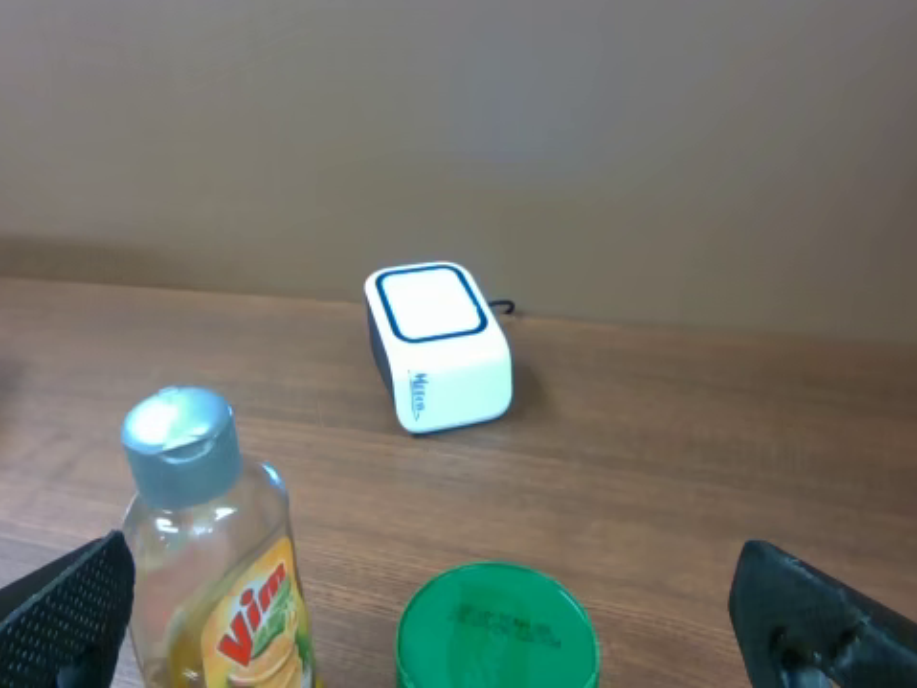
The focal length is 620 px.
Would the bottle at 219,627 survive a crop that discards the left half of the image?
no
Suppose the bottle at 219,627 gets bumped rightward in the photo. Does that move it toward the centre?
yes
